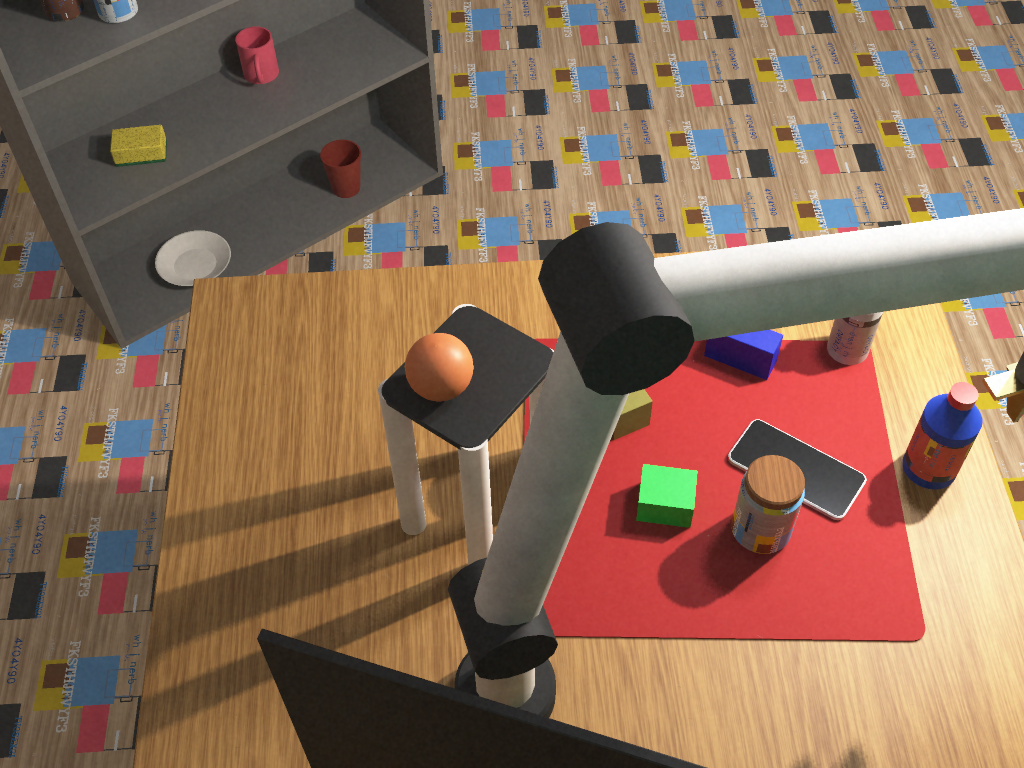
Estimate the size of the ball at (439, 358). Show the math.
True size ≈ 6.4 cm
Opposite edges: (439, 333), (439, 400)
Size in pixels = 400 − 333 = 67 px
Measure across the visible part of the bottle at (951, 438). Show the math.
True size ≈ 6.2 cm
Opposite edges: (919, 422), (970, 447)
Size in pixels = √((970 − 919)² + (447 − 422)²) = 57 px
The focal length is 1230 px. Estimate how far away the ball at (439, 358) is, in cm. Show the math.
Depth = focal length × true size ÷ size in pixels = 1230 × 6.4 ÷ 67 = 117.5 cm
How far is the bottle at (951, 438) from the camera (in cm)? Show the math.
Depth = focal length × true size ÷ size in pixels = 1230 × 6.2 ÷ 57 = 133.8 cm
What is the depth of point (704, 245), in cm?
261.5
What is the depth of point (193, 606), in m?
1.385
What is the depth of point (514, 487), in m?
0.996
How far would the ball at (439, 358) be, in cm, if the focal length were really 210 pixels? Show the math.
Depth = focal length × true size ÷ size in pixels = 210 × 6.4 ÷ 67 = 20.1 cm
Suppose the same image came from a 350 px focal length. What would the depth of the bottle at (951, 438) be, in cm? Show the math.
Depth = focal length × true size ÷ size in pixels = 350 × 6.2 ÷ 57 = 38.1 cm
